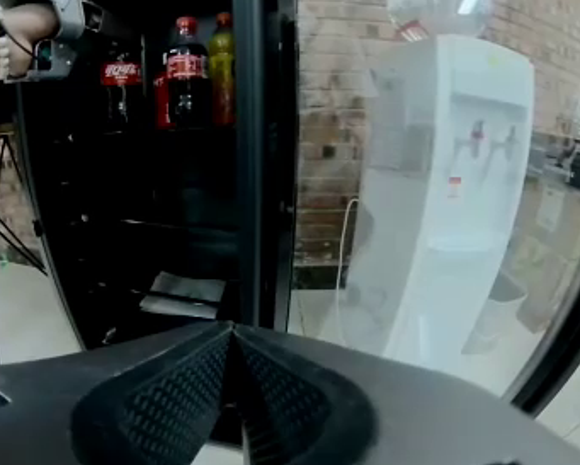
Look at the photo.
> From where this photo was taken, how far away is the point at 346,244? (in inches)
45.4
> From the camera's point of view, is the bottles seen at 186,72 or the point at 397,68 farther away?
point at 397,68
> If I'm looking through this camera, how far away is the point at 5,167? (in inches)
33.8
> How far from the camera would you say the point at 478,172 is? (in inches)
21.0
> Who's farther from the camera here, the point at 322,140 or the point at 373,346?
point at 322,140
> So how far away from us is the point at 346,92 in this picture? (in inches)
36.0
